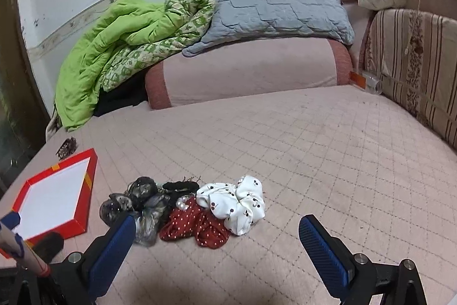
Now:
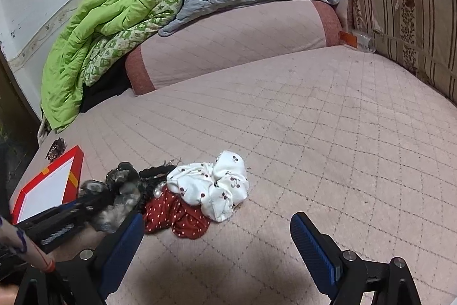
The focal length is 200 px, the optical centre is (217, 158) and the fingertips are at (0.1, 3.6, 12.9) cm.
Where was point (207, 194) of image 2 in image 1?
[235, 210]
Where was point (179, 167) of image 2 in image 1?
[208, 185]
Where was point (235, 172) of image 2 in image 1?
[255, 194]
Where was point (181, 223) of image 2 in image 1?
[205, 234]
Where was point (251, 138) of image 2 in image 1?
[266, 166]
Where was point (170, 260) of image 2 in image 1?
[190, 266]
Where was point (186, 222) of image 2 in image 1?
[209, 233]
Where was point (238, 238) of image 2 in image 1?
[253, 251]
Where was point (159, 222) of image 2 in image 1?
[184, 231]
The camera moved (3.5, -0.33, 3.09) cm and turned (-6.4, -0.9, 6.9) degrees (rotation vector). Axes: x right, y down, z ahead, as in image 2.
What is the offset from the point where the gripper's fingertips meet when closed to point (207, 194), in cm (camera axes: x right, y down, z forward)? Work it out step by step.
In image 1: (235, 210)
Lens distortion: small
With the camera's turn undone = (235, 210) rotated by (6.4, 0.9, -6.9) degrees = (242, 184)
Shift in x = 242 - 207 = 35 px
Pixels from centre = 242 - 217 = 25 px
Depth = (focal length * move right - pixels from centre * move ahead) / shift = (200 * 3.5 - 25 * 3.09) / 35 = (700 - 77.25) / 35 = 622.75 / 35 = 17.8 cm
Right of the camera = (x - centre x) * depth / focal length = (207 - 217) * 17.8 / 200 = -0.9 cm
Down from the camera = (y - centre y) * depth / focal length = (194 - 158) * 17.8 / 200 = 3.2 cm
Offset = (right, down, depth) - fingertips = (-0.9, 3.2, 17.8) - (0.1, 3.6, 12.9) = (-1.0, -0.4, 4.9) cm
If I closed now, would that point be between the fingertips? no
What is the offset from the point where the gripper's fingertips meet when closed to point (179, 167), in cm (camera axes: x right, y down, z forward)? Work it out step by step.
In image 1: (208, 185)
Lens distortion: small
With the camera's turn undone = (208, 185) rotated by (6.4, 0.9, -6.9) degrees = (213, 163)
Shift in x = 213 - 179 = 34 px
Pixels from centre = 213 - 217 = -4 px
Depth = (focal length * move right - pixels from centre * move ahead) / shift = (200 * 3.5 - (-4) * 3.09) / 34 = (700 - (-12.36)) / 34 = 712.36 / 34 = 21.0 cm
Right of the camera = (x - centre x) * depth / focal length = (179 - 217) * 21.0 / 200 = -4.0 cm
Down from the camera = (y - centre y) * depth / focal length = (167 - 158) * 21.0 / 200 = 0.9 cm
Offset = (right, down, depth) - fingertips = (-4.0, 0.9, 21.0) - (0.1, 3.6, 12.9) = (-4.1, -2.7, 8.1) cm
If I closed now, would that point be between the fingertips? no
